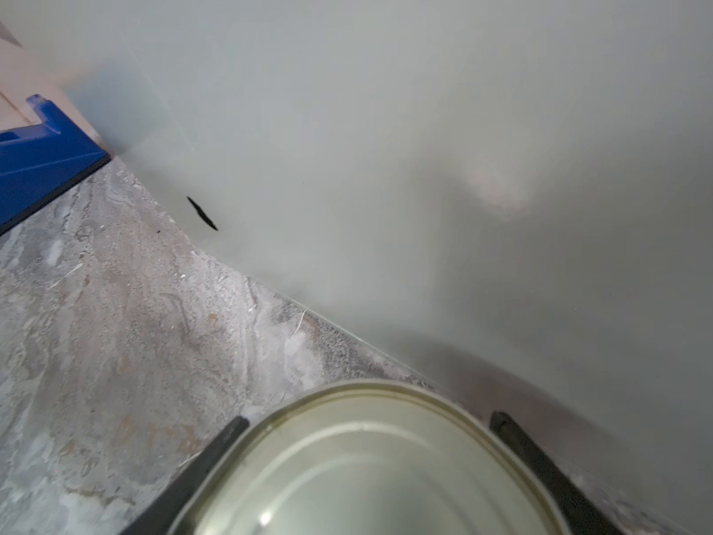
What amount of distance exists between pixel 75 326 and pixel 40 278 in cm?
7.9

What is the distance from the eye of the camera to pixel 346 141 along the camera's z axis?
0.207 ft

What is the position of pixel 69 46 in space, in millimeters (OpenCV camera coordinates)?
(-104, -76, 109)

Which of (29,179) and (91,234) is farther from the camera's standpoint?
(29,179)

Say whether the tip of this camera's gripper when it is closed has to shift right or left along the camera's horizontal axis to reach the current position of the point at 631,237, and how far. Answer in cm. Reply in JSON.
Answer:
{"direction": "right", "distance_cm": 4.1}

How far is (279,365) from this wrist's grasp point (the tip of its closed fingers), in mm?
102

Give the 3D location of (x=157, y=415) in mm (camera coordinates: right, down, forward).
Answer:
(-117, 82, 181)

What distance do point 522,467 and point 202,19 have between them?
114 mm

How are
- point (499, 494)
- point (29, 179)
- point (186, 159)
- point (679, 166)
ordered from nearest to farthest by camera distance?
1. point (679, 166)
2. point (499, 494)
3. point (186, 159)
4. point (29, 179)

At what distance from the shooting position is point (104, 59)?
10.1 cm

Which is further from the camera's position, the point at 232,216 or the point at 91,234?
the point at 91,234

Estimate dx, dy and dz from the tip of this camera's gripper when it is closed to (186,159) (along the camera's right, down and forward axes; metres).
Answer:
(-0.070, -0.090, 0.028)

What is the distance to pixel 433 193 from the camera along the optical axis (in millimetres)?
60

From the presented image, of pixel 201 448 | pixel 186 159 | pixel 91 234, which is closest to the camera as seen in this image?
pixel 186 159

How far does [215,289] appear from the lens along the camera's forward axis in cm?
22.5

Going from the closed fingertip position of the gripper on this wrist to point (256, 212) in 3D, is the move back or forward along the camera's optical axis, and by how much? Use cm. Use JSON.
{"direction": "forward", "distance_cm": 2.8}

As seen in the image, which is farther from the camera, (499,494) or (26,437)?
(26,437)

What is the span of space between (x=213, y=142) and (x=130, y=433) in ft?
0.566

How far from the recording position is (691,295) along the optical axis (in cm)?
4.6

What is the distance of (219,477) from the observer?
70 millimetres

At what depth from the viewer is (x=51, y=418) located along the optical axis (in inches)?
7.52

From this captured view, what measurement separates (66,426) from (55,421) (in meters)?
0.010

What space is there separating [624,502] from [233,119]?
0.203 metres

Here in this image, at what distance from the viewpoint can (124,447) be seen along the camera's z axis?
0.572 ft

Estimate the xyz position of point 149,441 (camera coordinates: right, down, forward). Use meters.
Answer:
(-0.117, 0.092, 0.174)

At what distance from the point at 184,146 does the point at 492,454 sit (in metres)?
0.137

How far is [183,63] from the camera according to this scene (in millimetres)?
77
